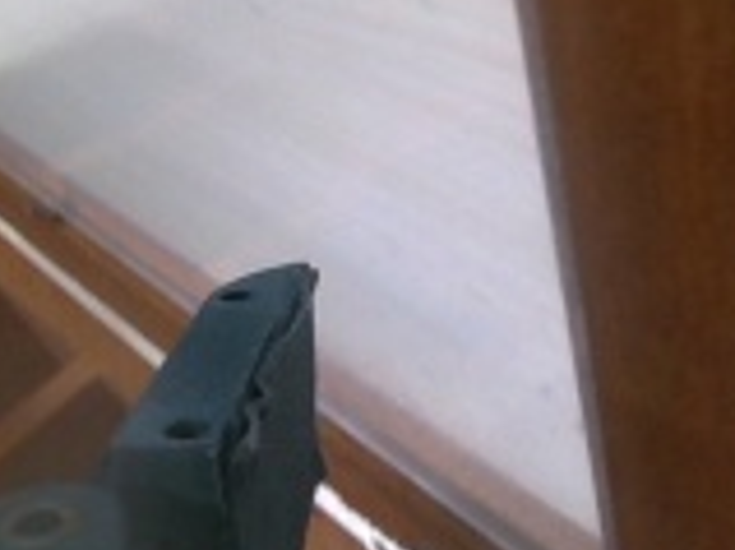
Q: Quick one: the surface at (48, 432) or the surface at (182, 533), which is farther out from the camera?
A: The surface at (48, 432)
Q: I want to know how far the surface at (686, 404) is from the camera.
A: 62 mm
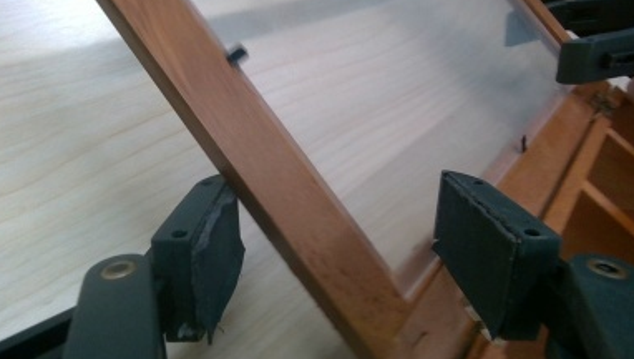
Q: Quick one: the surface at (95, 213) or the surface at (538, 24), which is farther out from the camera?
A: The surface at (538, 24)
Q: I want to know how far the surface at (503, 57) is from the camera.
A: 327 mm
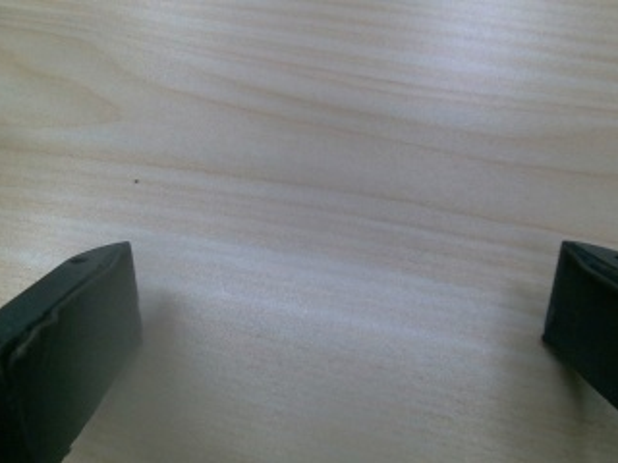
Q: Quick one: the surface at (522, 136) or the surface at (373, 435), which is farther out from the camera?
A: The surface at (522, 136)
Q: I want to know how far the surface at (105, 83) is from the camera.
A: 131 mm
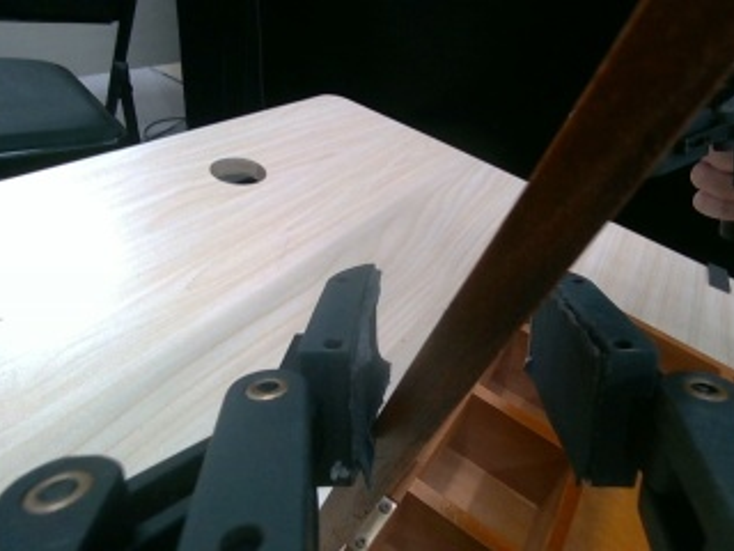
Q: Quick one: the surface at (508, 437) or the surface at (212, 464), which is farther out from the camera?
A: The surface at (508, 437)
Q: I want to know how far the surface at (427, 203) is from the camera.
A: 488 mm
